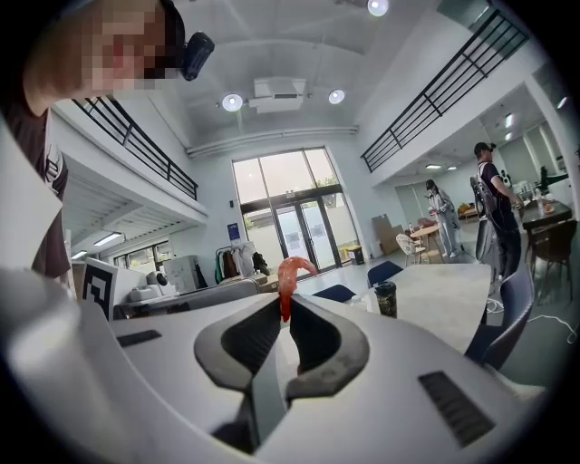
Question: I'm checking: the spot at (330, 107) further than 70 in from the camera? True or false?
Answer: True.

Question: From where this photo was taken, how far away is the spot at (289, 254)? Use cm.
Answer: 418 cm.

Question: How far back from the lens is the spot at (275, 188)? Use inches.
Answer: 173 in.

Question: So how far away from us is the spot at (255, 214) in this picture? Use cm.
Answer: 422 cm.

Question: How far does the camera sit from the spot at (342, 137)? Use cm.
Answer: 480 cm.

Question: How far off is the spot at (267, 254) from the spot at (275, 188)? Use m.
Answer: 2.15 m.

